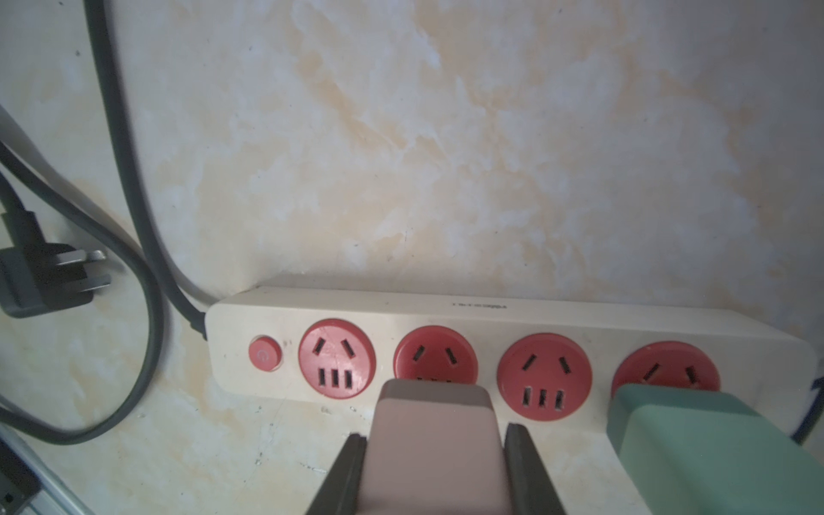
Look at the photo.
### Counting objects from the left edge of the photo, would the green plug near (695, 442) be counted before the red button near (265, 353)?
no

### Is the red button near (265, 353) closest to the left or right edge of the photo?
left

### If I tell someone to run a cable straight from the camera to one object, which needs more cable, the green plug near (695, 442) or the red button near (265, 353)?
the red button

### With x increasing to the right across the image, is the x-coordinate of the pinkish plug near (429, 401) greater than that of the green plug near (695, 442)?
no

### A gripper starting at the camera moves straight at a fixed speed. Which of the pinkish plug near (429, 401) or the red button near (265, 353) takes less time to reach?
the pinkish plug

### If a level laser beam moves upward across the image from its bottom, which of the red button near (265, 353) or the green plug near (695, 442) does it cross first?
the green plug

